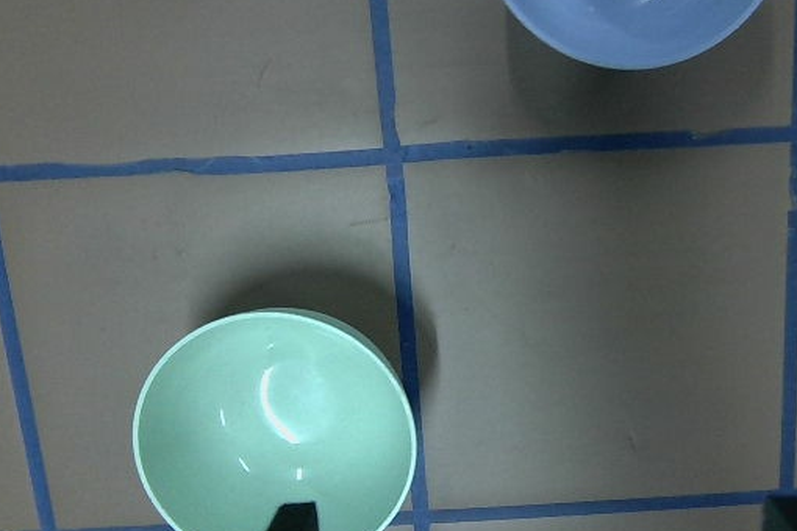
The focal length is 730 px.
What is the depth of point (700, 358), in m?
0.471
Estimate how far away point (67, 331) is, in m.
0.457
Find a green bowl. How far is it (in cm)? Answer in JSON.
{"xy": [272, 408], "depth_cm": 45.8}
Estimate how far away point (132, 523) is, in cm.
48.8
